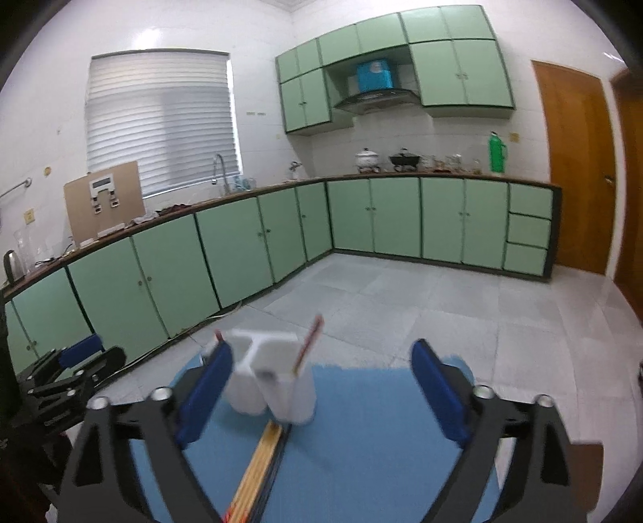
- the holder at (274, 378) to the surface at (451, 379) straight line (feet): 0.7
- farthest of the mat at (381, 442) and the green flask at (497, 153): green flask
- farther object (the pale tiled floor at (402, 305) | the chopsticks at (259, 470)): pale tiled floor
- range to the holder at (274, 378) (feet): 0.9
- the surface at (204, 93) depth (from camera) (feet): 5.2
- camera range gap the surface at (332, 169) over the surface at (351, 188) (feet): 1.9
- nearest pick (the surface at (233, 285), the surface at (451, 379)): surface at (451, 379)
